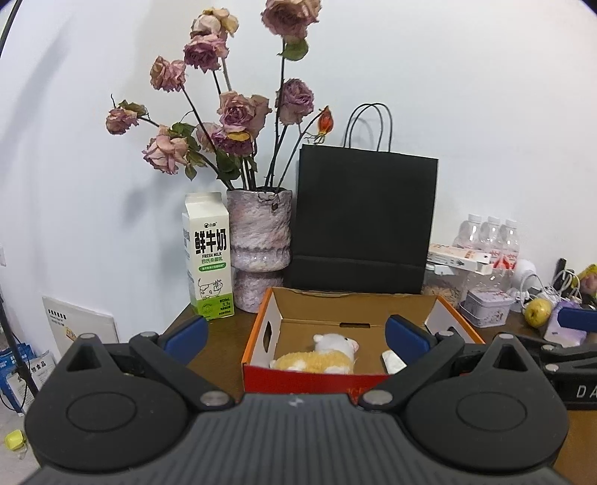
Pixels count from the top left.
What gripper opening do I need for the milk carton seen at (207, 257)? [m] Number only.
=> 0.078
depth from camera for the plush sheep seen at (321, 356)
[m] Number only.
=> 0.327
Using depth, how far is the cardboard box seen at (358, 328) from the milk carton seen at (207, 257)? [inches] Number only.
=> 11.9
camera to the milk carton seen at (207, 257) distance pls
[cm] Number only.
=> 46.7
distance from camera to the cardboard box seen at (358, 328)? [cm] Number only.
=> 49.6
